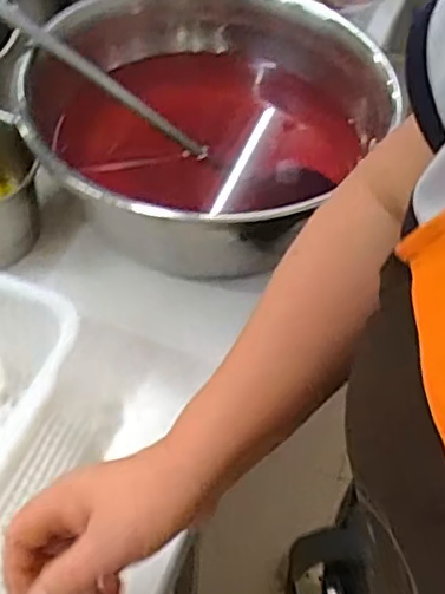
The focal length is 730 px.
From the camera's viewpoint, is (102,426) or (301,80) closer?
(102,426)

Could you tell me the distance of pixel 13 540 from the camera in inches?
16.29

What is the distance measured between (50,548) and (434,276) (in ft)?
0.91

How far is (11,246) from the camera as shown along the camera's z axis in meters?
0.67

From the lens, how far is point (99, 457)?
60.0 cm

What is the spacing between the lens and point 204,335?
67.6 centimetres

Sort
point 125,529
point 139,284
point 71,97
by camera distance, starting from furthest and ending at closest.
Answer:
1. point 71,97
2. point 139,284
3. point 125,529

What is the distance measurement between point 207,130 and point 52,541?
0.55 m

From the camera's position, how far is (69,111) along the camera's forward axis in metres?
0.78

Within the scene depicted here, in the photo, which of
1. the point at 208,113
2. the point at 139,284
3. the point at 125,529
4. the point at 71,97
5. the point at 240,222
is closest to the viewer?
the point at 125,529

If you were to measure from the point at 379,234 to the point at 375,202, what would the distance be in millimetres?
18

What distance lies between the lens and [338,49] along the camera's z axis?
30.68 inches

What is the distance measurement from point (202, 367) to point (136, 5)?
420 mm

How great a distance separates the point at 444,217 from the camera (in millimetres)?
279

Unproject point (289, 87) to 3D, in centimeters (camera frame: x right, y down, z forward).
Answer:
(7.4, -22.9, 79.5)

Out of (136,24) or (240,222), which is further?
(136,24)

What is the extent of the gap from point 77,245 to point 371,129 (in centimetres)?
30.7

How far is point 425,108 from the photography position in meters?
0.32

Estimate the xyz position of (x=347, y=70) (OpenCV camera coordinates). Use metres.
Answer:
(0.136, -0.246, 0.789)

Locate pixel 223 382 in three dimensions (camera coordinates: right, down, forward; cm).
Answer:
(0.1, 4.8, 41.0)

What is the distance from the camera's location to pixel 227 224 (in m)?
0.57

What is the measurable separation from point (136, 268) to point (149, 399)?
124mm

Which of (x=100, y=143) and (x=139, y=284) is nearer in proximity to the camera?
(x=139, y=284)
